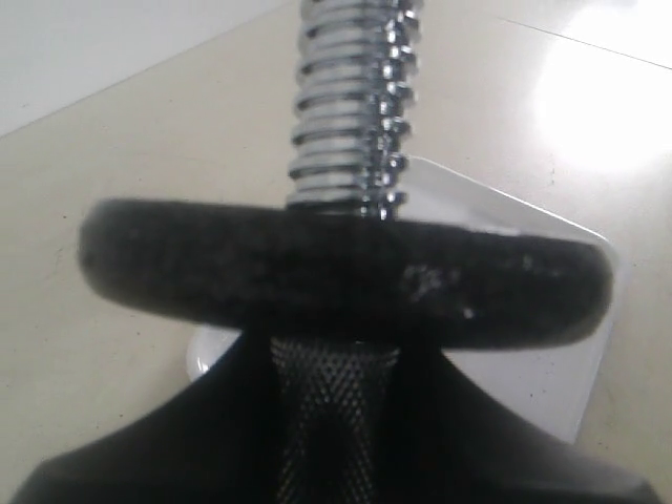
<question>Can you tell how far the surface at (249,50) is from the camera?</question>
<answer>Around 0.63 meters</answer>
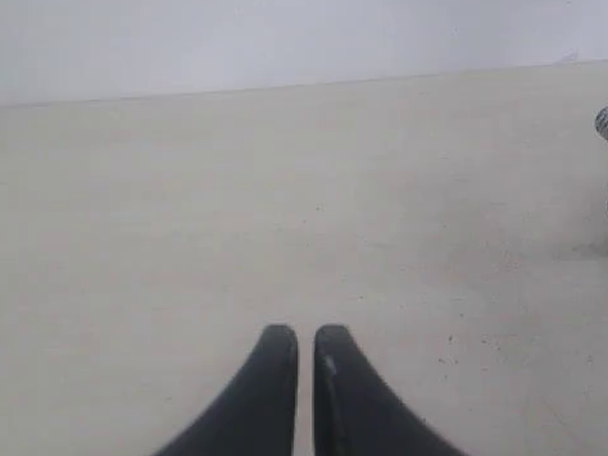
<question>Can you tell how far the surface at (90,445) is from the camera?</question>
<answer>Around 0.33 meters</answer>
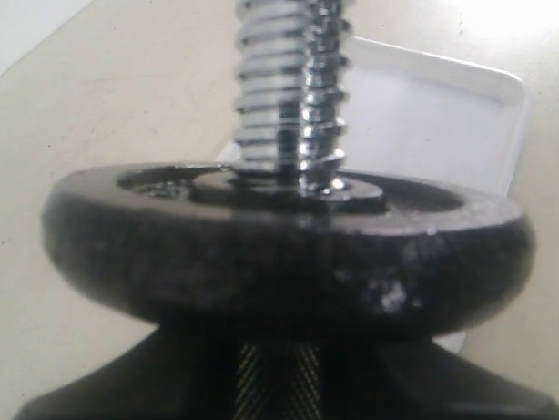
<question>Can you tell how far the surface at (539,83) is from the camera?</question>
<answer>Around 0.40 meters</answer>
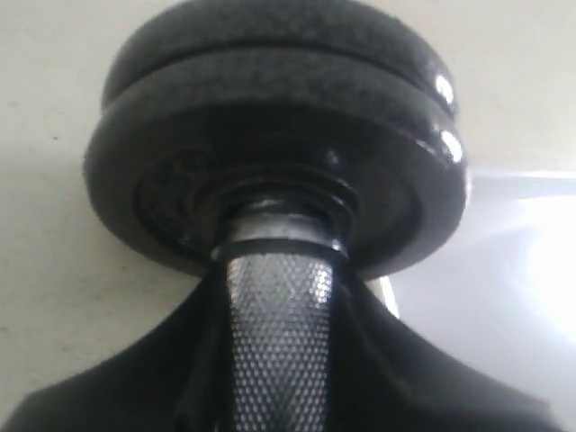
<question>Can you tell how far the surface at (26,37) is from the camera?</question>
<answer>Around 0.16 meters</answer>
